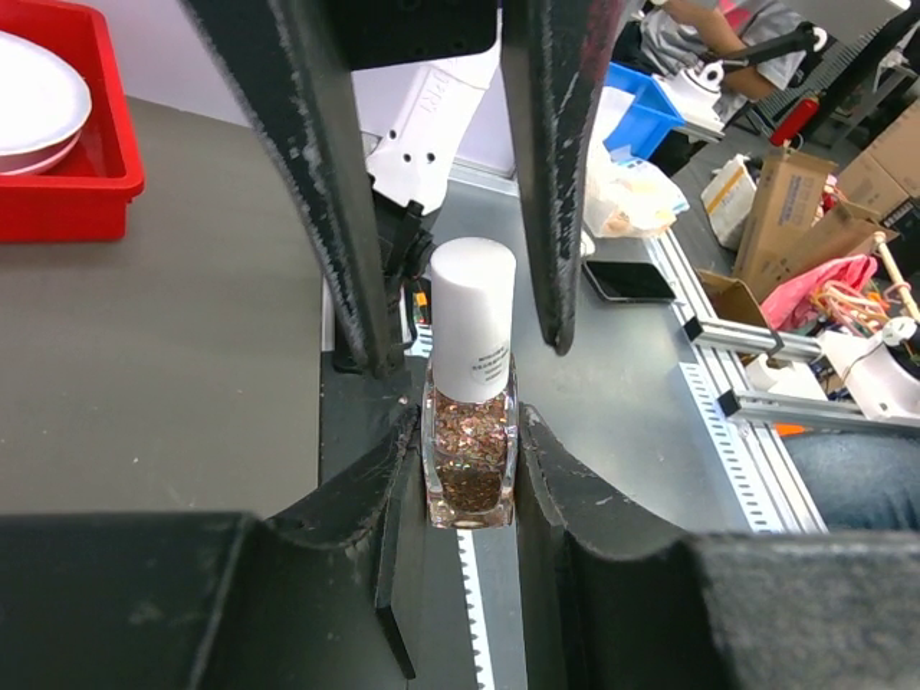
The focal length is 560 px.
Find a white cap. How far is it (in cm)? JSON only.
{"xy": [470, 266], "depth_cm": 10.0}
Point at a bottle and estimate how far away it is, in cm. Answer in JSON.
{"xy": [470, 387], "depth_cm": 11.2}
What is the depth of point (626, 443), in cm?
62.1
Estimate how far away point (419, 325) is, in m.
0.60
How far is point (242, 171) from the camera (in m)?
0.64
